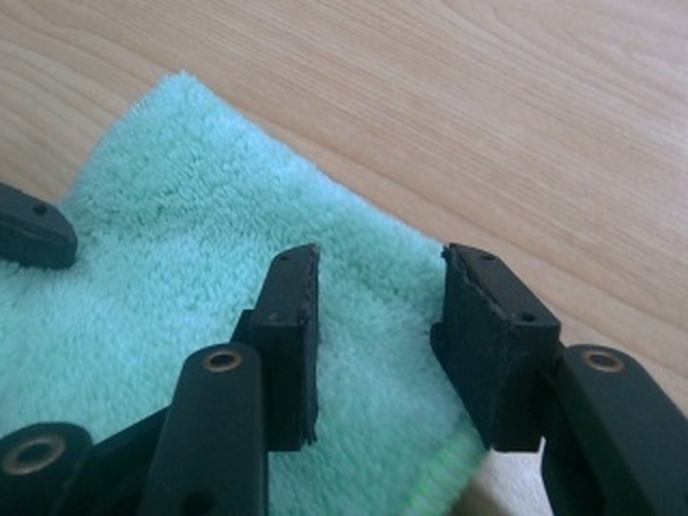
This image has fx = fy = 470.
Question: Tell me if the spot at column 353, row 271 is farther away than the spot at column 50, row 91. (yes/no)
Answer: No

Question: Please tell me the depth of the spot at column 476, row 95 as seen from the camera. Report lengths in cm.
Answer: 16.5

Question: From the camera's point of view, is the spot at column 181, row 216 or the spot at column 603, row 63 farther away?
Answer: spot at column 603, row 63

Question: What's the depth of the spot at column 334, row 364 in this frame in cm?
Answer: 8.9

Question: Any idea how far the spot at column 50, row 91 is from the spot at column 112, row 304 in cm?
Answer: 14.0

Question: Estimate depth: the spot at column 112, row 304. Report lengths in cm.
Answer: 9.8

